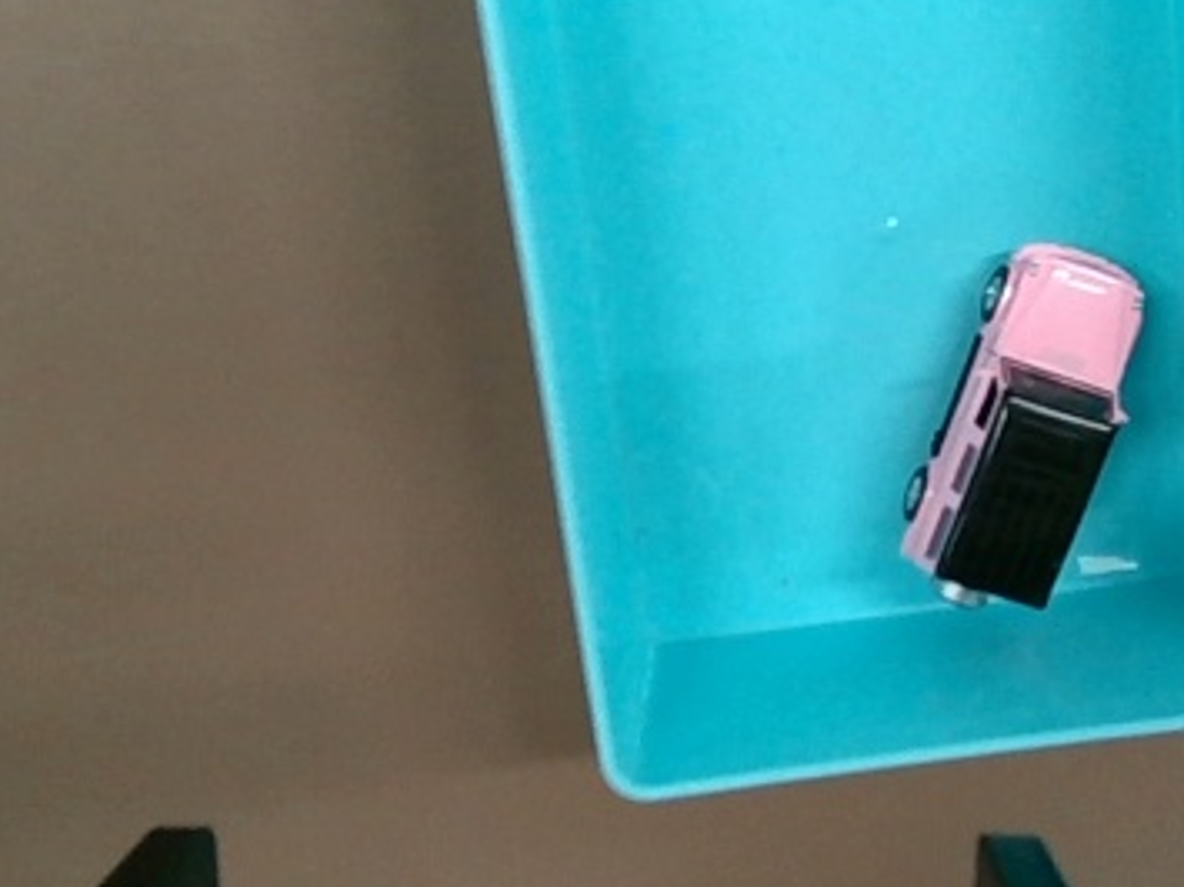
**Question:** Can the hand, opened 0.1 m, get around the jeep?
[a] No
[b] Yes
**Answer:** [b]

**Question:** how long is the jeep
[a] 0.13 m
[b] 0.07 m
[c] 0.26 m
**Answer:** [a]

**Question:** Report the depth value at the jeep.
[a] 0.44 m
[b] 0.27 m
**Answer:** [a]

